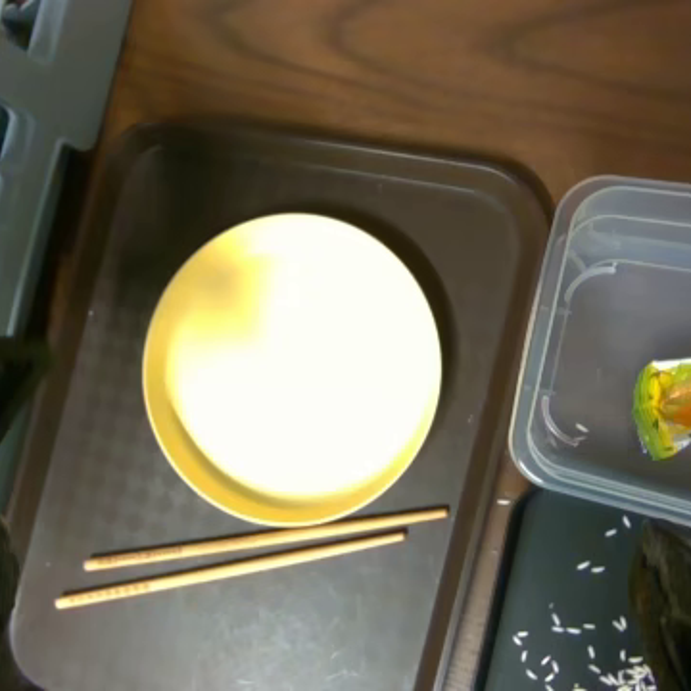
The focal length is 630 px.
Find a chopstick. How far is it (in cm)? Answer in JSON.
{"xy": [306, 555], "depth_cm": 37.9}
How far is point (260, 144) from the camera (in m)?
0.414
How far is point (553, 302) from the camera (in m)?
0.346
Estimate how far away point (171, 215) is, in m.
0.427
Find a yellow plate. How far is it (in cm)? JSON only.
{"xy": [292, 361], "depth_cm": 39.2}
